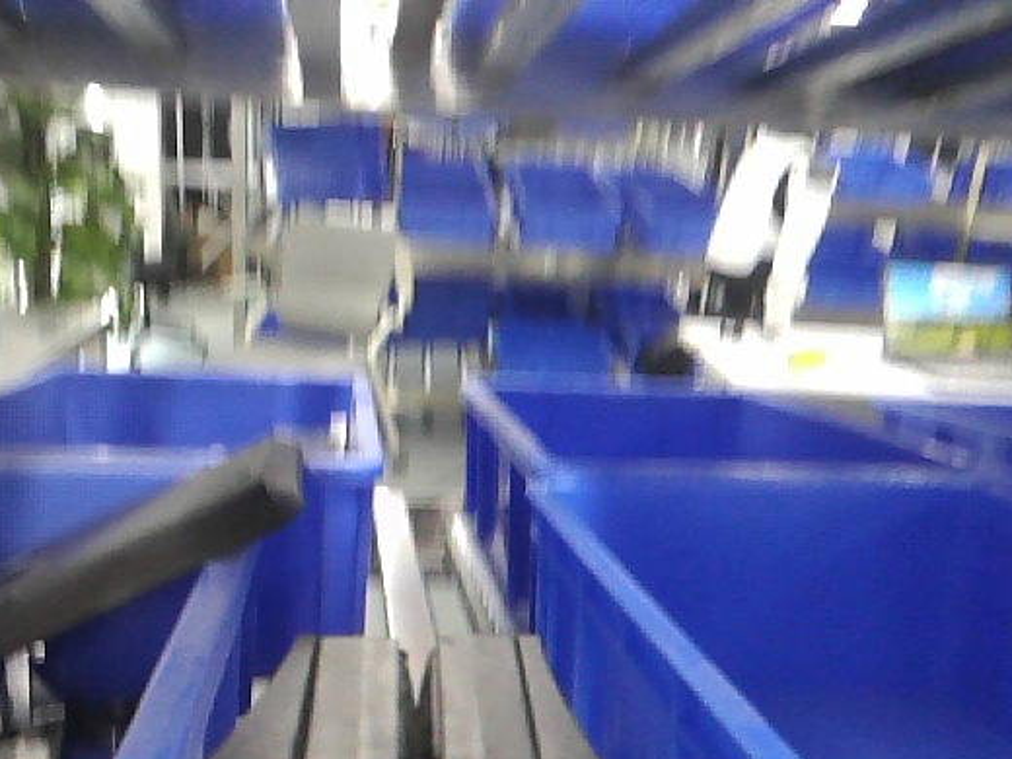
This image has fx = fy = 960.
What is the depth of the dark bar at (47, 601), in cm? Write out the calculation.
Actual size: about 4.0 cm
Endpoints: (28, 560), (62, 630)
Apparent size = sqrt((62 - 28)^2 + (630 - 560)^2) = 78 px
Depth = focal length * actual size / apparent size = 960 * 4.0 / 78 = 49.2 cm
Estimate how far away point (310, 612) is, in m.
0.628
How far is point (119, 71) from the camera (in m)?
0.830
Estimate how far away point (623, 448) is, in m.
1.024
